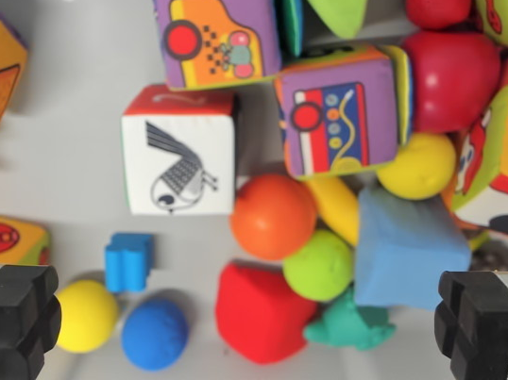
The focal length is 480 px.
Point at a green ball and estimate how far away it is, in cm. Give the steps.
Pixel: (319, 264)
Endpoints: (296, 291), (347, 245)
Apparent size = √((347 − 296)² + (291 − 245)²) = 69 px
Real size ≈ 5.9 cm
Depth = focal length × real size / apparent size = 480 × 5.9 / 69 = 41.0 cm
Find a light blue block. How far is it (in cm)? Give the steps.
Pixel: (409, 248)
Endpoints: (410, 307), (417, 201)
Apparent size = √((417 − 410)² + (307 − 201)²) = 106 px
Real size ≈ 8.4 cm
Depth = focal length × real size / apparent size = 480 × 8.4 / 106 = 38.0 cm
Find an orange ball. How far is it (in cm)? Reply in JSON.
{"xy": [272, 216], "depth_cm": 37.2}
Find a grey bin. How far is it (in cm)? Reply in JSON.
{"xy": [87, 69], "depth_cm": 39.7}
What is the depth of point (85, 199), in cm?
43.6
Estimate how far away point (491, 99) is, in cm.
34.8
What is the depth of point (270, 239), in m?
0.376
